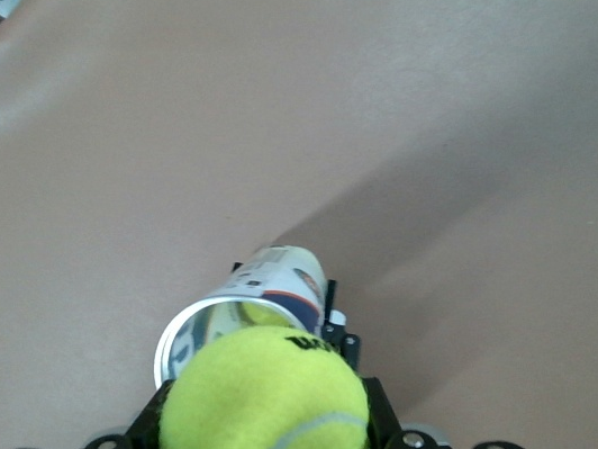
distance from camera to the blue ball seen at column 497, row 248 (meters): Blue ball not visible.
